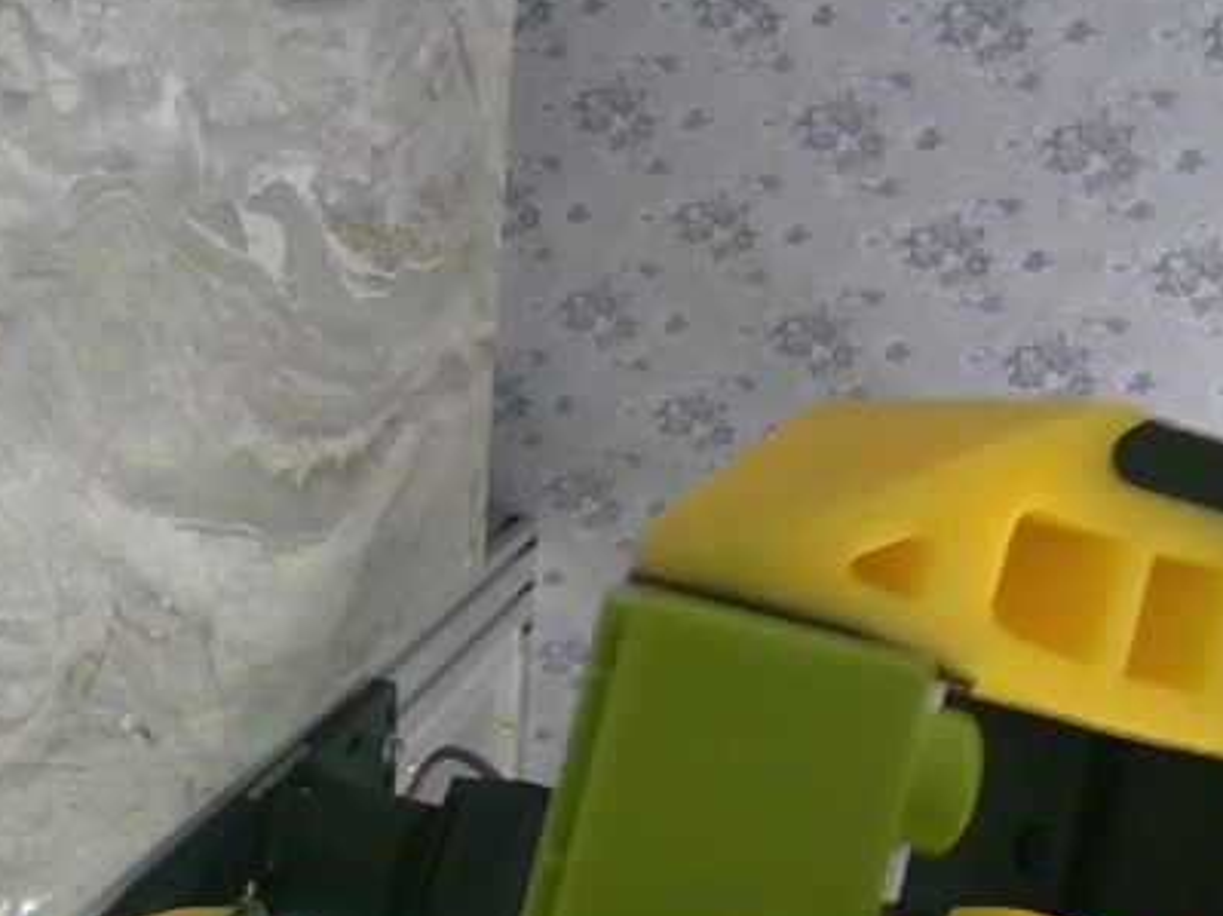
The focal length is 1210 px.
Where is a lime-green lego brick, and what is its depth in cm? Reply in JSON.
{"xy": [755, 755], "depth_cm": 7.3}
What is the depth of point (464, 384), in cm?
62.3
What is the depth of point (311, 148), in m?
0.442
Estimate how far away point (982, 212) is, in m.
0.646
